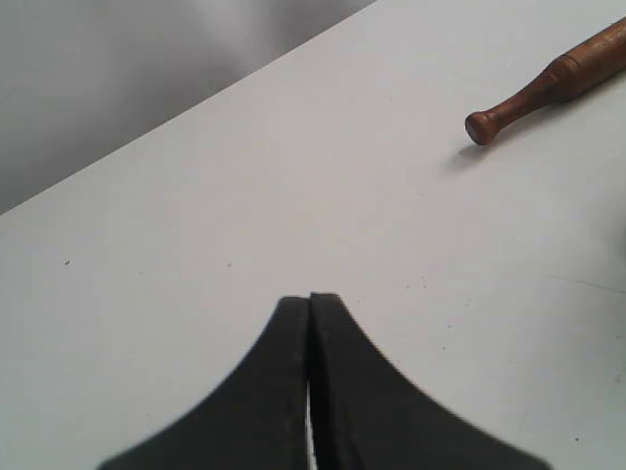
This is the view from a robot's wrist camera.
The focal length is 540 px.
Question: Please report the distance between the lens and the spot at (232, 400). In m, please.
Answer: 0.07 meters.

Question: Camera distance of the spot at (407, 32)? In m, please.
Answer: 0.53 meters.

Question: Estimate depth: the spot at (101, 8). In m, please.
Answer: 0.59 meters.

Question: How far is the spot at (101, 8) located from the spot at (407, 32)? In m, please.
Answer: 0.33 meters.

